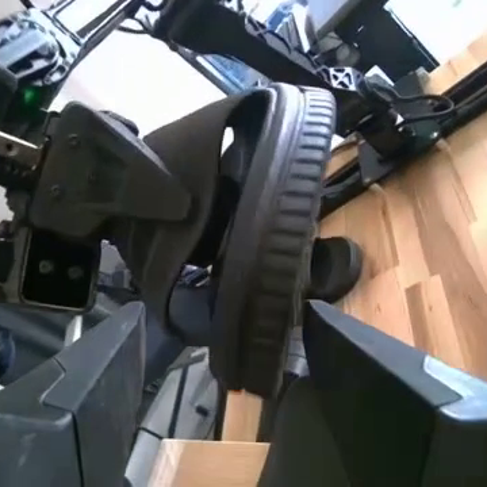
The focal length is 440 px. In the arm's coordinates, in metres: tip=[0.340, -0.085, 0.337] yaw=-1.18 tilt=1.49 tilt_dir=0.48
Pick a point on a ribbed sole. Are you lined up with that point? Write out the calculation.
Ribbed sole: pixel (272, 232)
Where the gripper would land if it went straight down: right of the picture
Gap right in the picture: about 0.019 m (measured parallel to the ground, though from here the point appears left of the landing spot)
Gap up in the picture: about 0.020 m
Picture right, in the arm's axes = (cos(yaw), sin(yaw)) = (cos(-1.18), sin(-1.18)) = (0.381, -0.925)
Picture up, in the arm's axes = (-sin(yaw), cos(yaw)) = (0.925, 0.381)
Move = gap right * picture right + gap up * picture up = 0.019 * (0.381, -0.925) + 0.020 * (0.925, 0.381) = (0.026, -0.010) m
Target = tip + move = (0.340, -0.085) + (0.026, -0.010) = (0.366, -0.095) m
Length of the move = sqrt(0.026^2 + (-0.010)^2) = 0.028 m
Lined up (within 0.02 m)? 0.028 >= 0.02, so no
